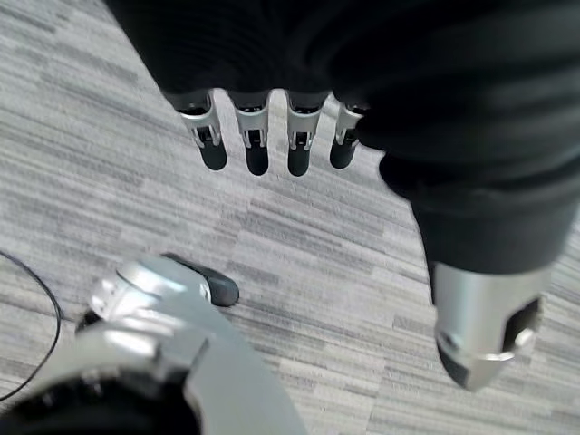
What is the depth value of point column 407, row 226?
Answer:
about 70.1 centimetres
What is the depth value of point column 65, row 308?
Answer:
about 53.2 centimetres
What is the depth value of point column 43, row 304?
Answer:
about 52.3 centimetres
What is the depth value of point column 417, row 240?
Answer:
about 70.5 centimetres
